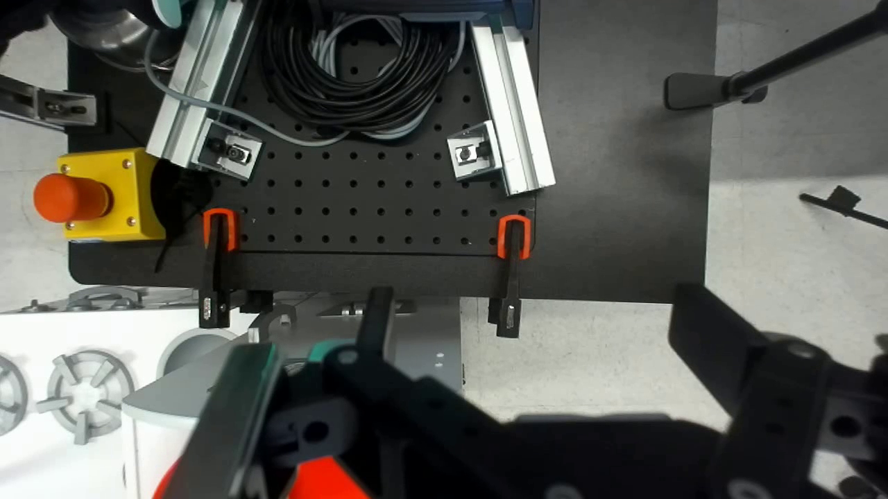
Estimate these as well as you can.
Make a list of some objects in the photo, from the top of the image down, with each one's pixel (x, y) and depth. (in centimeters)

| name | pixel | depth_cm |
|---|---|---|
| metal angle bracket | [220, 37] | 42.4 |
| black cable coil | [293, 79] | 43.6 |
| metal angle bracket | [55, 110] | 45.9 |
| metal angle bracket | [514, 142] | 42.4 |
| metal angle bracket | [221, 148] | 45.4 |
| black perforated plate | [356, 193] | 46.3 |
| red object | [58, 197] | 38.5 |
| red object | [232, 216] | 46.0 |
| black orange clamp | [220, 227] | 45.9 |
| black orange clamp | [514, 233] | 44.4 |

